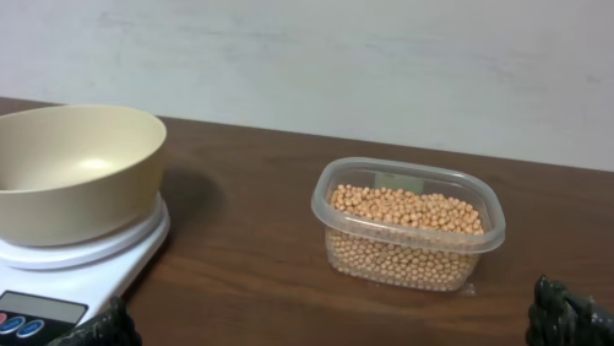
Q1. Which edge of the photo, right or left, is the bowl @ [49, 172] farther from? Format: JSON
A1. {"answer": "right"}

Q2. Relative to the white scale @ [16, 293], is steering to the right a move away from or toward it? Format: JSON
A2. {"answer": "away from"}

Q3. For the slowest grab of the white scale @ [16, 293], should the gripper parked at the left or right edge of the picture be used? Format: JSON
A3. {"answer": "right"}

